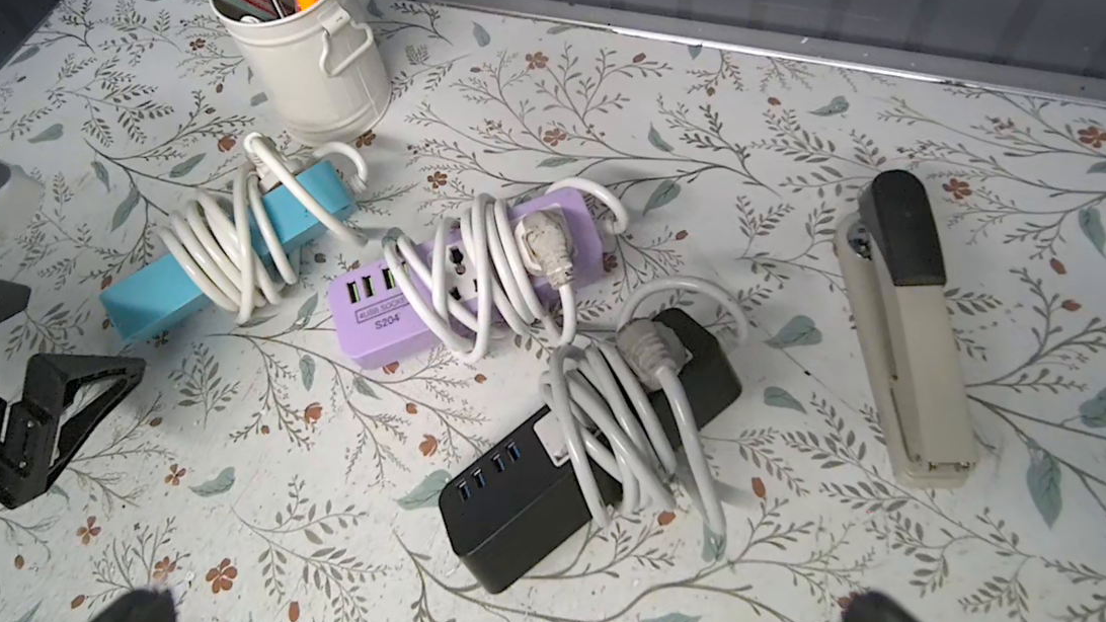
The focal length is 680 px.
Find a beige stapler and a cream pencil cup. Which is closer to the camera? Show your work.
Beige stapler: at (906, 331), depth ≈ 33.9 cm
Cream pencil cup: at (306, 58), depth ≈ 45.5 cm
Comparison: 33.9 < 45.5
Closer to the camera: beige stapler
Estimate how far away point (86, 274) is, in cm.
50.4
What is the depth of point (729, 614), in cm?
33.0
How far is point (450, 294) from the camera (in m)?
0.37
